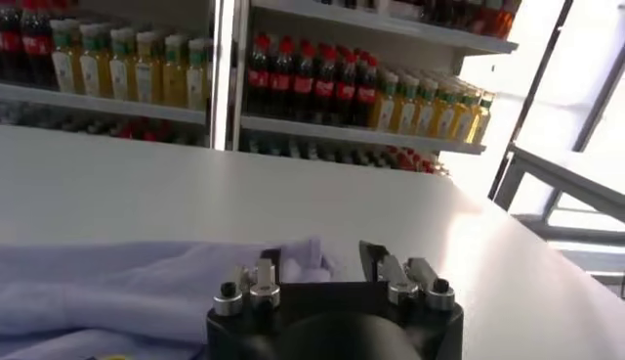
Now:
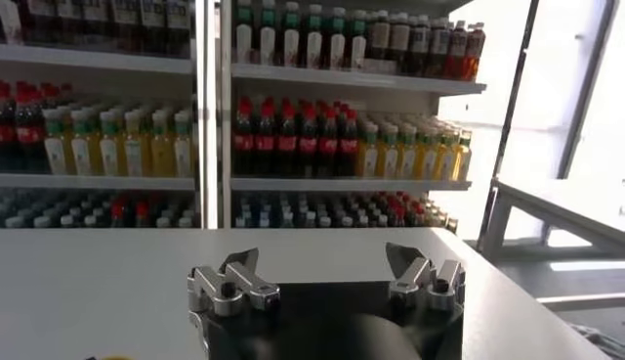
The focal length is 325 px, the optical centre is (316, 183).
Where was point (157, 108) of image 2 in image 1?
[171, 32]
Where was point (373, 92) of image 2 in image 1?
[396, 43]
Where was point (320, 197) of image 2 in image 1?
[330, 146]
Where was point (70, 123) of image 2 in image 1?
[79, 38]
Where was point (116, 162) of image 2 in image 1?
[126, 86]
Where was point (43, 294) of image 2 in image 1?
[54, 186]
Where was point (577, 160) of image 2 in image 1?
[594, 141]
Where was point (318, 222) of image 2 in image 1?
hidden
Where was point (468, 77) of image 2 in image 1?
[500, 34]
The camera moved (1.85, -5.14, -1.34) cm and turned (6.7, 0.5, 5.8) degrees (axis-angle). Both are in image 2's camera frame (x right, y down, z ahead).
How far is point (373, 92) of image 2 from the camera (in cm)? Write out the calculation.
In image 1: (396, 43)
Lens distortion: small
With the camera's turn undone = (396, 43) rotated by (-6.7, -0.5, -5.8) degrees = (378, 79)
Parallax in y = 79 - 92 = -13 px
Pixels from centre = 79 - 183 = -104 px
Depth = (focal length * move down - pixels from centre * move ahead) / parallax = (325 * (-5.14) - (-104) * (-1.34)) / (-13) = (-1670.5 - 139.36) / (-13) = -1809.86 / (-13) = 139.2 cm
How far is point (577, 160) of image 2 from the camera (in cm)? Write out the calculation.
In image 1: (594, 141)
Lens distortion: small
With the camera's turn undone = (594, 141) rotated by (-6.7, -0.5, -5.8) degrees = (582, 152)
Parallax in y = 152 - 160 = -8 px, too small to triangulate
Estimated depth ≈ 207.1 cm
